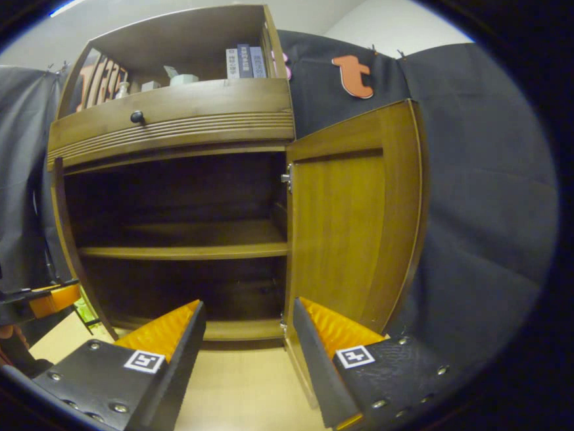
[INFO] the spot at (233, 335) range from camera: 49.1 cm
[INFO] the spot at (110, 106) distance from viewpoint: 26.8 cm
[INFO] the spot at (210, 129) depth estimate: 33.6 cm
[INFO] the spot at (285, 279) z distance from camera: 52.0 cm
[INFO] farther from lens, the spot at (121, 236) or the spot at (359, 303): the spot at (121, 236)
